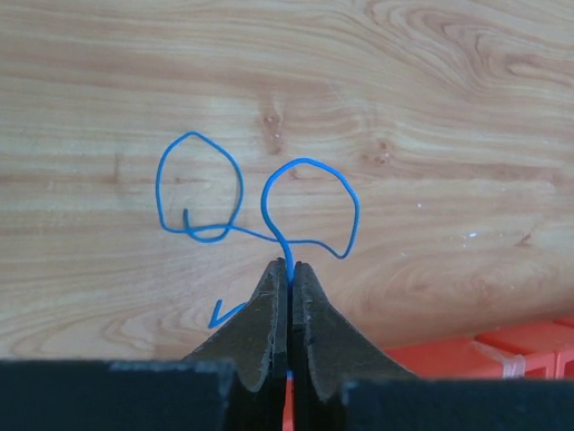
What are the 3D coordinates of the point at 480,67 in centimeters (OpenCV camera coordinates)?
(15.9, -12.2, 39.3)

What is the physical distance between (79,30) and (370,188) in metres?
0.208

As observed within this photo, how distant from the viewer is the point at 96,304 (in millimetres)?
258

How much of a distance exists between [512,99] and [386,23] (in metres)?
0.153

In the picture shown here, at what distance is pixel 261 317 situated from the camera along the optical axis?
0.326 feet

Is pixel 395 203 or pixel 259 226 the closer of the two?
pixel 259 226

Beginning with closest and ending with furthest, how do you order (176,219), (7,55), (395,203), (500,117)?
1. (7,55)
2. (176,219)
3. (395,203)
4. (500,117)

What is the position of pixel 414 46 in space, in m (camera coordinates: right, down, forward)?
(0.095, -0.126, 0.355)

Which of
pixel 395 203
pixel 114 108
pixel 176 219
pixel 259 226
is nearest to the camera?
pixel 114 108

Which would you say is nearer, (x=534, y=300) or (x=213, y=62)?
(x=213, y=62)

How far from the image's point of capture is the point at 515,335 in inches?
15.92

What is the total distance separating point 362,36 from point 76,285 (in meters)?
0.241

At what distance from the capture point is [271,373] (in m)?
0.072

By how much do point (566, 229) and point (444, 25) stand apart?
0.255m

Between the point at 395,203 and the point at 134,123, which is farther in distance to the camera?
the point at 395,203

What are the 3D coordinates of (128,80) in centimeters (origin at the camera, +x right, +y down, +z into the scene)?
(-8.4, -7.1, 25.6)

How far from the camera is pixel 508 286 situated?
43.9 centimetres

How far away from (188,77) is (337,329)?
0.703 feet

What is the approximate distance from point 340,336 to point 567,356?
340mm

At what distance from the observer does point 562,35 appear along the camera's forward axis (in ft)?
1.465

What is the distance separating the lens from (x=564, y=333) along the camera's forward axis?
40.7 centimetres

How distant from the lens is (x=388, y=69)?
0.345 m

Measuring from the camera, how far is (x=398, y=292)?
0.369 meters
